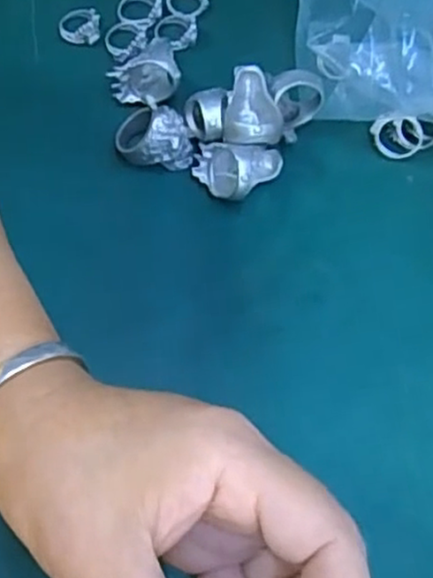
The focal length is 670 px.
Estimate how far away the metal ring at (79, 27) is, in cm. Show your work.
Edge pixels: (57, 28), (100, 28)
Actual size ≈ 2.3 cm
Size in the image = 100 - 57 = 43 px
Depth = focal length · actual size / size in the image = 670 · 2.3 / 43 = 35.8 cm
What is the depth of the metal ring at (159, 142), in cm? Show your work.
Edge pixels: (114, 145), (193, 145)
Actual size ≈ 3.7 cm
Size in the image = 193 - 114 = 79 px
Depth = focal length · actual size / size in the image = 670 · 3.7 / 79 = 31.4 cm
